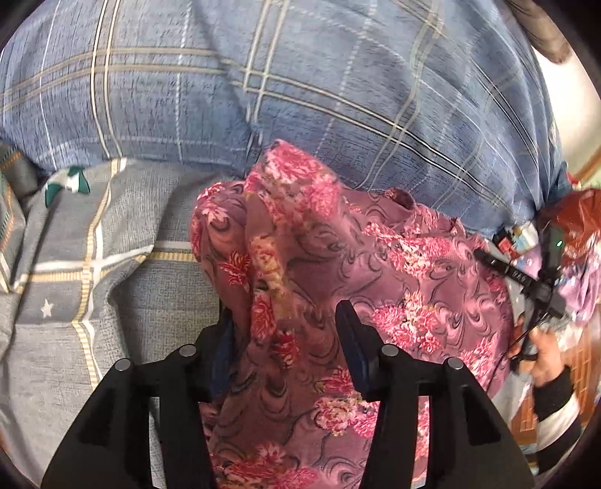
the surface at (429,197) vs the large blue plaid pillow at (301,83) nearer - The large blue plaid pillow at (301,83)
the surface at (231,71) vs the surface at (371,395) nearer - The surface at (371,395)
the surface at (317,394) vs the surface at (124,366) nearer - The surface at (124,366)
